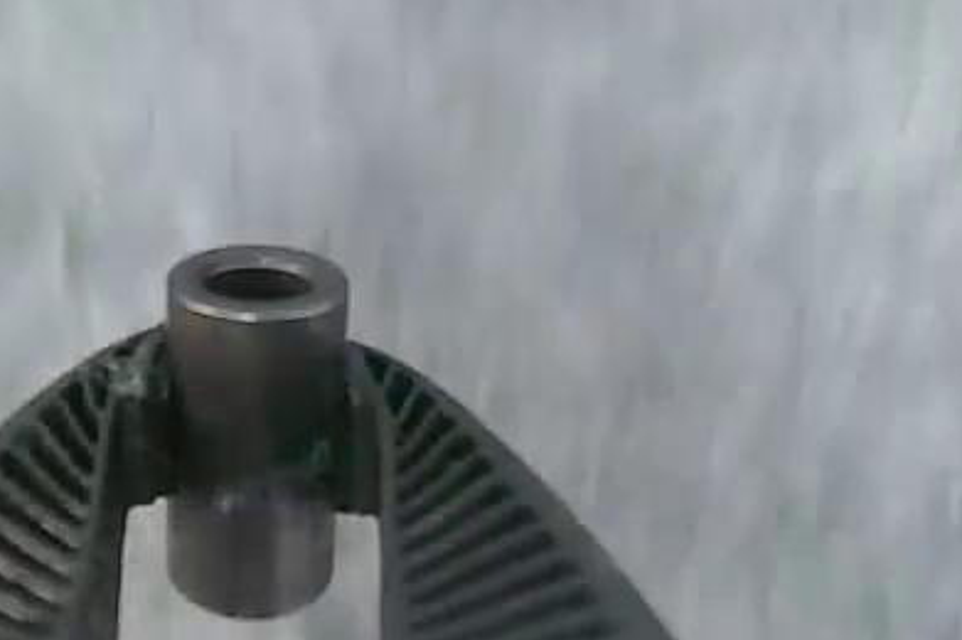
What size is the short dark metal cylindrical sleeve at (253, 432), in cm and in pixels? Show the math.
Actual span ≈ 3.9 cm
Edge pixels: (249, 616), (258, 247)
Span in the image = √((258 − 249)² + (616 − 247)²) = 369 px
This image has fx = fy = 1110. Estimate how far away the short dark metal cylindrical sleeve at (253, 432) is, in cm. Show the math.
Distance from the camera = focal length × actual span / span in the image = 1110 × 3.9 / 369 = 11.7 cm
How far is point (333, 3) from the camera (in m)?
0.18
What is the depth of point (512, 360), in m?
0.17
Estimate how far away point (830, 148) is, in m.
0.18
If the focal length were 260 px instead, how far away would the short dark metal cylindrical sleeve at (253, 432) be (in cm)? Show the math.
Distance from the camera = focal length × actual span / span in the image = 260 × 3.9 / 369 = 2.7 cm
